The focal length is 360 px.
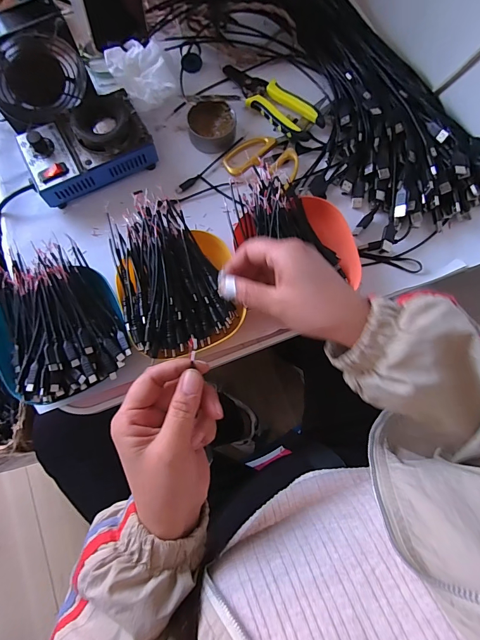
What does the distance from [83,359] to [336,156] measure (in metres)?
0.395

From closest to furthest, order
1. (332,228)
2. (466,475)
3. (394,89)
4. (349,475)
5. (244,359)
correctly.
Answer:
1. (466,475)
2. (349,475)
3. (332,228)
4. (394,89)
5. (244,359)

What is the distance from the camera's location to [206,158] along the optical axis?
0.475 metres

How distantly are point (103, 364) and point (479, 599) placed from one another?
1.113 feet

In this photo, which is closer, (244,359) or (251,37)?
(251,37)

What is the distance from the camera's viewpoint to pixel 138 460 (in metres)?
0.254

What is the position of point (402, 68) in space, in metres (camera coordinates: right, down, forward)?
(0.221, -0.342, 0.486)

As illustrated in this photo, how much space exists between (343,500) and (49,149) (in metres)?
0.493

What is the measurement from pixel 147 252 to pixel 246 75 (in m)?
0.306

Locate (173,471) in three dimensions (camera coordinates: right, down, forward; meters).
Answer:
(-0.046, 0.104, 0.246)

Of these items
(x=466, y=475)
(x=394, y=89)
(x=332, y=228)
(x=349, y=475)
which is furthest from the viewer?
(x=394, y=89)

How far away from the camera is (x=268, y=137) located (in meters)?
0.469

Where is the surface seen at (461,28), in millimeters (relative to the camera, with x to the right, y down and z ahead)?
(259, -341, 418)

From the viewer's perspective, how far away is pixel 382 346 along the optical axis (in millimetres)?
271

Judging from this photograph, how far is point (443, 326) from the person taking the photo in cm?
25.5

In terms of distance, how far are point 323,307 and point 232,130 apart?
31.9 cm

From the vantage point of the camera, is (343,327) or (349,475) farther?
(349,475)

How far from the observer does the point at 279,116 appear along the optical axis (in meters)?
0.469

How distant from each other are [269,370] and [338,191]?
1.751 feet

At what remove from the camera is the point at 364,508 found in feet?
0.870

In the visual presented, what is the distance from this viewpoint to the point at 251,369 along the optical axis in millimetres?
907

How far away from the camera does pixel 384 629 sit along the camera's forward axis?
19.4 centimetres
